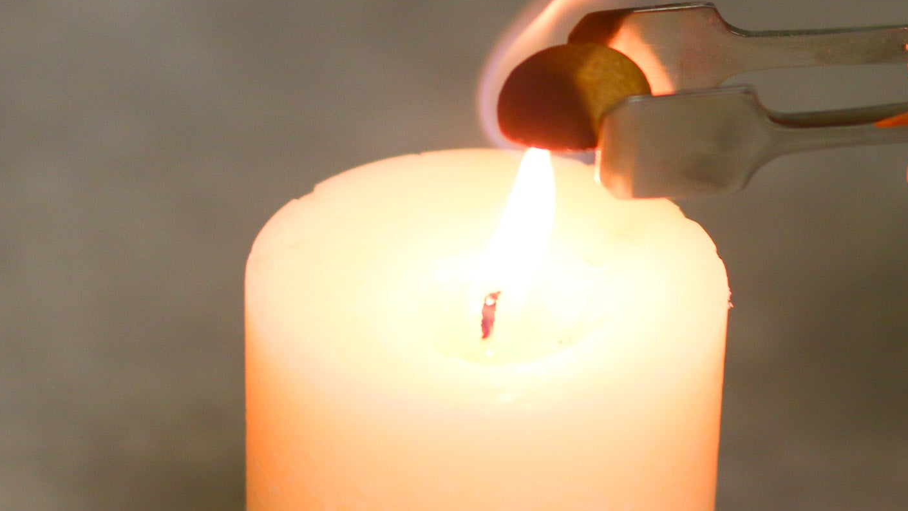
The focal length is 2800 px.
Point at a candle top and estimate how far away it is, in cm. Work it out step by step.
Pixel: (433, 272)
Edge pixels: (251, 272), (726, 284)
Span in pixels = √((726 - 251)² + (284 - 272)²) = 475 px
Actual span ≈ 5.5 cm
Depth = focal length × actual span / span in pixels = 2800 × 5.5 / 475 = 32.4 cm
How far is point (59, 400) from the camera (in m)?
0.423
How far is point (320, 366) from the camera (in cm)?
30.7
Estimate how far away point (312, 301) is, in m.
0.316
